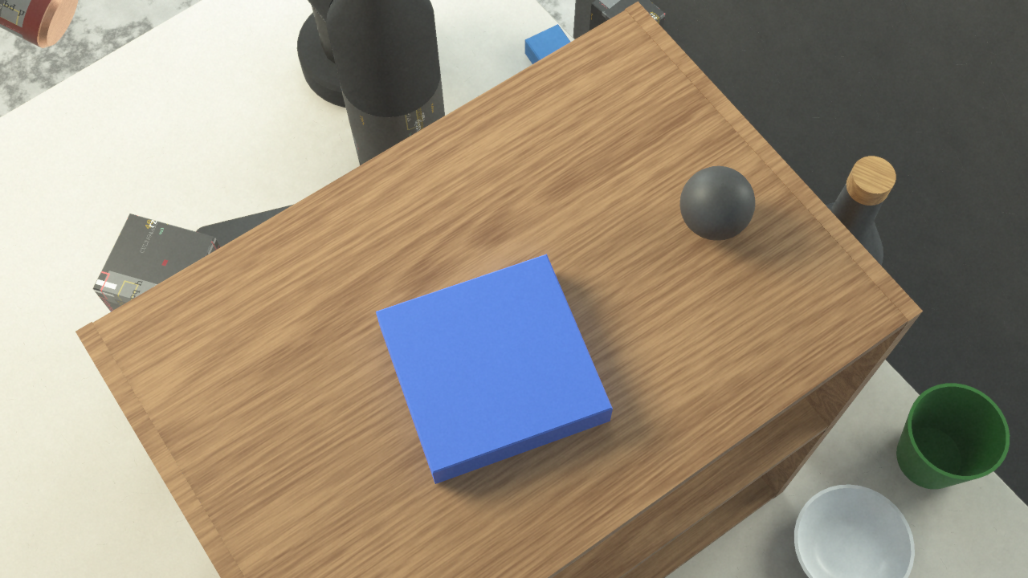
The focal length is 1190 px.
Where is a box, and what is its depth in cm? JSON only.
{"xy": [493, 368], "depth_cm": 64.2}
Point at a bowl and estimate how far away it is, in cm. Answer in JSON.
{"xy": [853, 535], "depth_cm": 101.9}
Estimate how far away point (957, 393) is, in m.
1.006
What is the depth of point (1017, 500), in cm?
103.5
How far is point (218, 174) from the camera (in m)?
1.175
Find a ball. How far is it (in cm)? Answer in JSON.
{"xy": [717, 203], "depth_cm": 66.3}
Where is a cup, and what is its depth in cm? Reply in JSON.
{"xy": [952, 437], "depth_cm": 105.3}
